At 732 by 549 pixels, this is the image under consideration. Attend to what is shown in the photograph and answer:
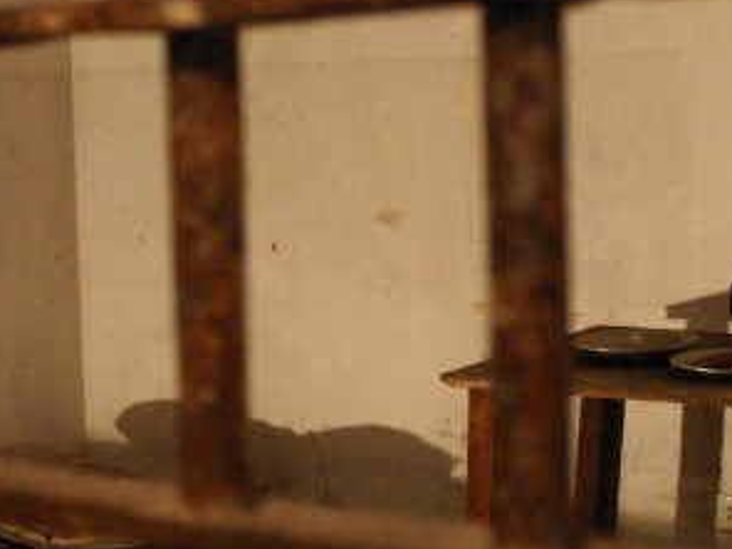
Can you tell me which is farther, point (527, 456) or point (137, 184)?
point (137, 184)

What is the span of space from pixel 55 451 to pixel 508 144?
8.04 ft

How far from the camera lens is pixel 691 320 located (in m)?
2.47

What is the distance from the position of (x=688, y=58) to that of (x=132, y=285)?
1.29 m

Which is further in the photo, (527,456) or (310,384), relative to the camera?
(310,384)

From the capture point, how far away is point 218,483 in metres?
0.57

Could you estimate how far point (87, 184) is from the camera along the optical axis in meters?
3.01

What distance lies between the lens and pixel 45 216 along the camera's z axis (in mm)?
2936

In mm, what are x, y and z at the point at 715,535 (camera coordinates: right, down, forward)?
(598, 449, 2473)

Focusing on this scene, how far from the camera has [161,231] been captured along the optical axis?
292 centimetres

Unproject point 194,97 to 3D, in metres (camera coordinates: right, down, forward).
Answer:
(-0.07, -0.07, 0.56)

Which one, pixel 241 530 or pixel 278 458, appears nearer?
pixel 241 530

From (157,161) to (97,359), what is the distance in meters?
0.50

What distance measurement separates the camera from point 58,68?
9.69 ft

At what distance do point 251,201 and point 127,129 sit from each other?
0.35m

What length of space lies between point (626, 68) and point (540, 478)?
2012 mm

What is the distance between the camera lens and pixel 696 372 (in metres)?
1.87

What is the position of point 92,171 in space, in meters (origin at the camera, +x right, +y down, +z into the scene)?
(-0.62, -0.23, 2.99)

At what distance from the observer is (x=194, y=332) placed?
1.87ft

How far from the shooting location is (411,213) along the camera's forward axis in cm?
265

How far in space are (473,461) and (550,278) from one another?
1.54 metres
